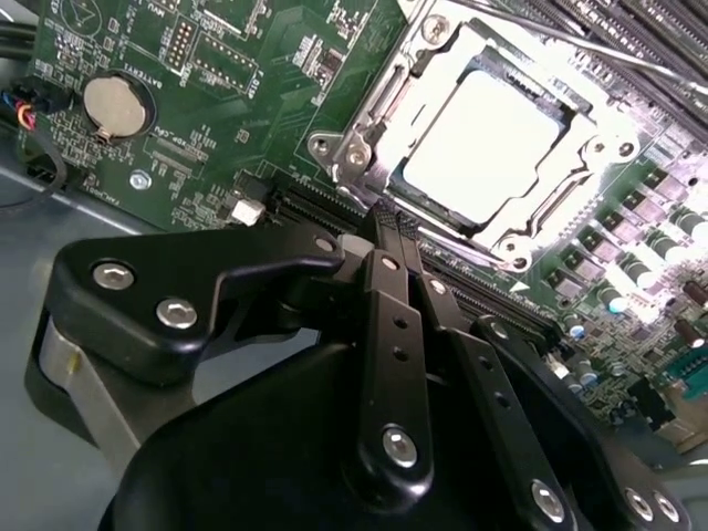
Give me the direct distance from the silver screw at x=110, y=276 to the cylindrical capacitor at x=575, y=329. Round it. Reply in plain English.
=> The distance is about 18 cm.
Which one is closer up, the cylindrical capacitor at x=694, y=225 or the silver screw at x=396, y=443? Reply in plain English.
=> Closer: the silver screw
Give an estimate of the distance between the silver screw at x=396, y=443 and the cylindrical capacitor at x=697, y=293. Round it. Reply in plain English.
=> I'd say 18 cm.
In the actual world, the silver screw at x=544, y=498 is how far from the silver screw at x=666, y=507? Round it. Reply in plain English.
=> Roughly 3 cm.
